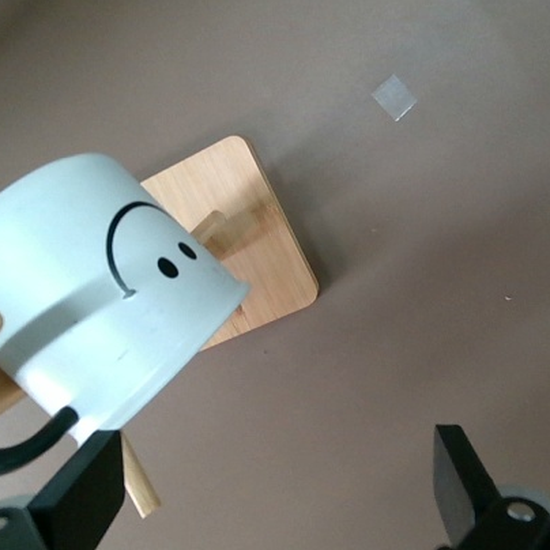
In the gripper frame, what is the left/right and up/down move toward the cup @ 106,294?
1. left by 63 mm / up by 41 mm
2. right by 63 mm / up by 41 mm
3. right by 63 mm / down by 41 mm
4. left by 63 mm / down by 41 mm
1
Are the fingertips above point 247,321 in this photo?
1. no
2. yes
1
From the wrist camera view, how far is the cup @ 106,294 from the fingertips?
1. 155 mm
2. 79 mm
2
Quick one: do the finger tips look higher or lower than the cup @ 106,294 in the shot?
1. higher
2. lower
2
